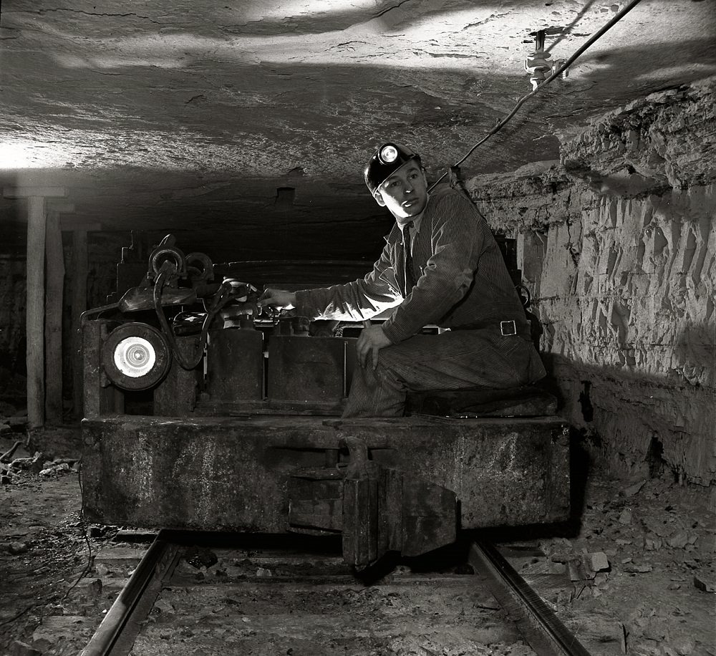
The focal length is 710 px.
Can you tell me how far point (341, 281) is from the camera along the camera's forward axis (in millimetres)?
4270

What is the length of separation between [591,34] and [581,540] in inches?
103

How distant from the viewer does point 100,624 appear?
2.68 meters

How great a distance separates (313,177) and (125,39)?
9.07ft

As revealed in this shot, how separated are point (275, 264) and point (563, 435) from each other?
2041 mm

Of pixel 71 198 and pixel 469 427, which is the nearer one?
pixel 469 427

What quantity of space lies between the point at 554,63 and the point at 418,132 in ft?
4.45

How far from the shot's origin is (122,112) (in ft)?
13.5

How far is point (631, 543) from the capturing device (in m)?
3.84

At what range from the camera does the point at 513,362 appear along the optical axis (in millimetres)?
2934

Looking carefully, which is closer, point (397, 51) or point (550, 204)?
point (397, 51)

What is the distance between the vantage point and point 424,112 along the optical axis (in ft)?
13.4

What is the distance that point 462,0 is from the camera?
2674 mm

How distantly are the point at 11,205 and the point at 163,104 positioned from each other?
150 inches

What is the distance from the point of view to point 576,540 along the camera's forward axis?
13.0 feet

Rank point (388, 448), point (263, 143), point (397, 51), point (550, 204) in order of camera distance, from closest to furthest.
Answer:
point (388, 448)
point (397, 51)
point (263, 143)
point (550, 204)

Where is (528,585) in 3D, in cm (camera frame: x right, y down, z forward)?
(75, 114, 313)

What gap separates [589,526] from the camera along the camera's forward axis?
163 inches

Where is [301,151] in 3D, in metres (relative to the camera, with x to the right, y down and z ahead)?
(-0.40, -1.24, 4.97)

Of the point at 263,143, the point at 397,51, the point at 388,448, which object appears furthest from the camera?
the point at 263,143

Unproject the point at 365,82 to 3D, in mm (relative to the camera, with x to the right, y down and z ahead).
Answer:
(38, -1243, 3578)

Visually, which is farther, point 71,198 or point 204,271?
point 71,198

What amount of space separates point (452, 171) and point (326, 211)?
1.66m
